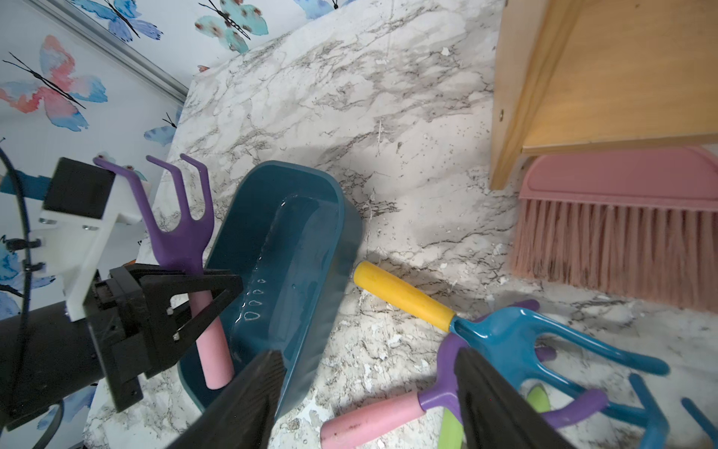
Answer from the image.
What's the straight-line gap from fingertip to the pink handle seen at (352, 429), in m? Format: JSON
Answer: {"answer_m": 0.171}
